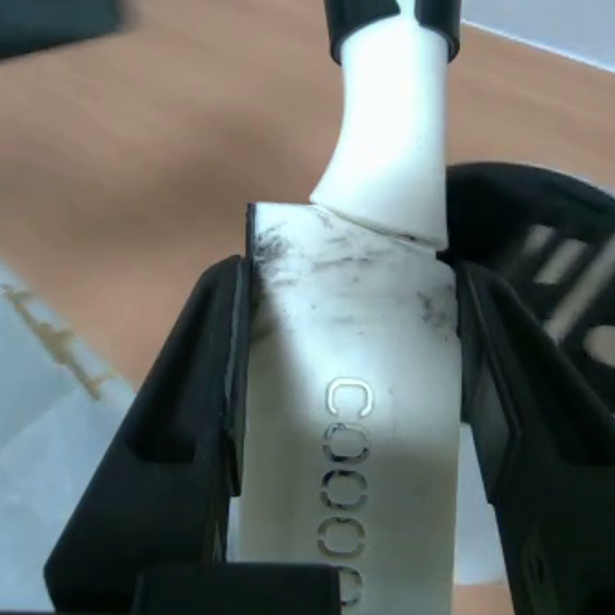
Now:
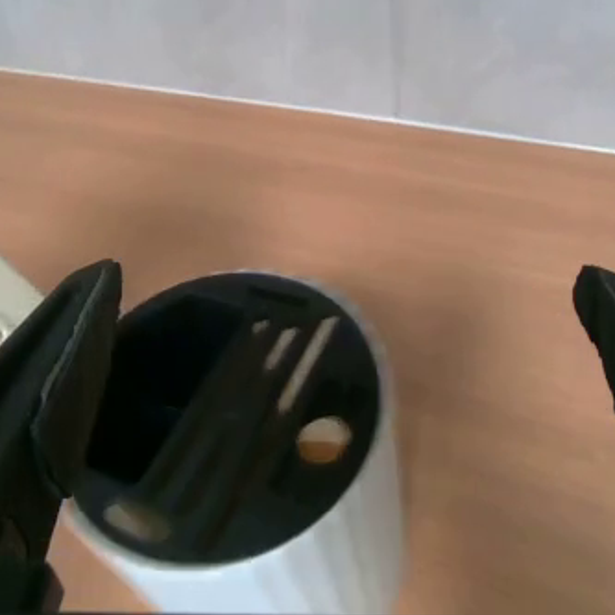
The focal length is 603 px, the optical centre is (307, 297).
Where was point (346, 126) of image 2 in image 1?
[576, 69]
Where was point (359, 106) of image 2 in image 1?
[598, 50]
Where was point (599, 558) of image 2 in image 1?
out of view
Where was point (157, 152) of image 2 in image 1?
hidden
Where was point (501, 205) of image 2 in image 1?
out of view
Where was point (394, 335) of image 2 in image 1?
hidden
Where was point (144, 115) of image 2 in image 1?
hidden
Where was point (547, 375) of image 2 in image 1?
out of view
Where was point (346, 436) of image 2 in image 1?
out of view
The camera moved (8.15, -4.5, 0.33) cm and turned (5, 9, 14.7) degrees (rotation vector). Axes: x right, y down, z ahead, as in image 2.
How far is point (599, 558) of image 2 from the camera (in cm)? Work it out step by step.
In image 1: out of view, so can't triangulate
Estimated depth: about 39.1 cm
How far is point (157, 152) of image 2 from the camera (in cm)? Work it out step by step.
In image 1: hidden, so can't triangulate
Estimated depth: about 80.1 cm
